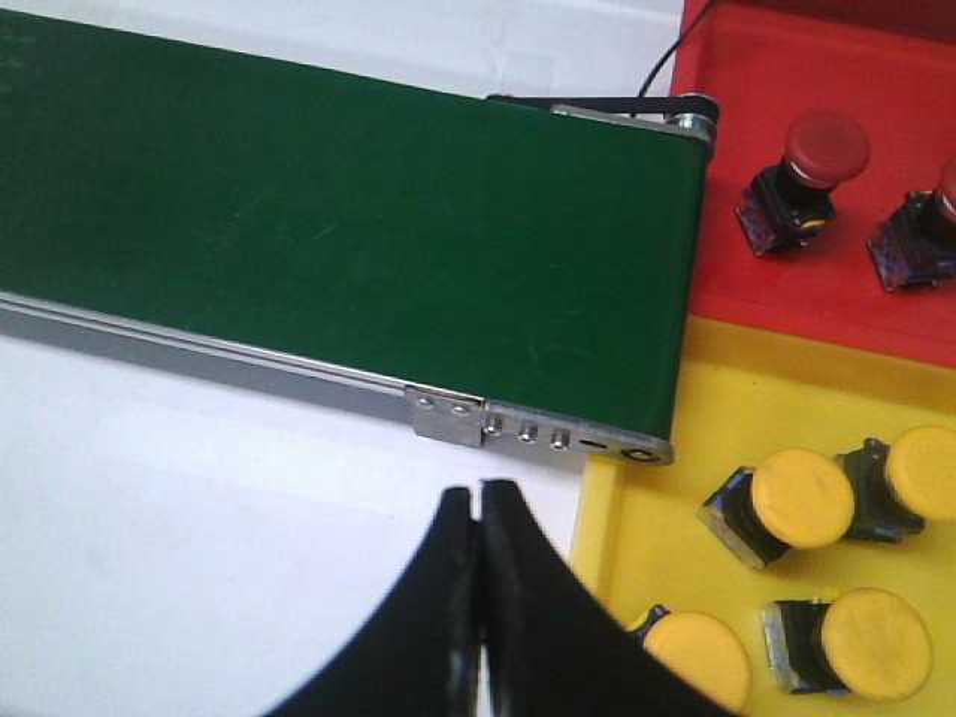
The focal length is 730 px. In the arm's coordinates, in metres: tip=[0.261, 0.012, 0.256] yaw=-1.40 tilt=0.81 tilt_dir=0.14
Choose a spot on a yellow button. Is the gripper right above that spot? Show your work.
Yellow button: at (877, 649)
Where the gripper would land: (477, 644)
Offset right in the image ~ 0.140 m
Offset up in the image ~ -0.008 m
Image right, in the arm's axes = (cos(yaw), sin(yaw)) = (cos(-1.40), sin(-1.40)) = (0.170, -0.985)
Image up, in the arm's axes = (-sin(yaw), cos(yaw)) = (0.985, 0.170)
Move = offset right * image right + offset up * image up = 0.140 * (0.170, -0.985) + (-0.008) * (0.985, 0.170) = (0.016, -0.139) m
Target = tip + move = (0.261, 0.012) + (0.016, -0.139) = (0.277, -0.127) m
Length of the move = sqrt(0.016**2 + (-0.139)**2) = 0.140 m
Lined up (within 0.02 m)? 0.140 >= 0.02, so no
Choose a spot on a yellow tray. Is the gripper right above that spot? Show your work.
Yellow tray: at (758, 392)
Where the gripper would land: (477, 644)
Offset right in the image ~ 0.144 m
Offset up in the image ~ 0.116 m
Image right, in the arm's axes = (cos(yaw), sin(yaw)) = (cos(-1.40), sin(-1.40)) = (0.170, -0.985)
Image up, in the arm's axes = (-sin(yaw), cos(yaw)) = (0.985, 0.170)
Move = offset right * image right + offset up * image up = 0.144 * (0.170, -0.985) + 0.116 * (0.985, 0.170) = (0.139, -0.122) m
Target = tip + move = (0.261, 0.012) + (0.139, -0.122) = (0.400, -0.110) m
Length of the move = sqrt(0.139**2 + (-0.122)**2) = 0.185 m
Lined up (within 0.02 m)? 0.185 >= 0.02, so no
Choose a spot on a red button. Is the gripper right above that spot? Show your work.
Red button: at (828, 145)
Where the gripper would land: (477, 644)
Offset right in the image ~ 0.162 m
Offset up in the image ~ 0.203 m
Image right, in the arm's axes = (cos(yaw), sin(yaw)) = (cos(-1.40), sin(-1.40)) = (0.170, -0.985)
Image up, in the arm's axes = (-sin(yaw), cos(yaw)) = (0.985, 0.170)
Move = offset right * image right + offset up * image up = 0.162 * (0.170, -0.985) + 0.203 * (0.985, 0.170) = (0.227, -0.125) m
Target = tip + move = (0.261, 0.012) + (0.227, -0.125) = (0.488, -0.113) m
Length of the move = sqrt(0.227**2 + (-0.125)**2) = 0.259 m
Lined up (within 0.02 m)? 0.259 >= 0.02, so no
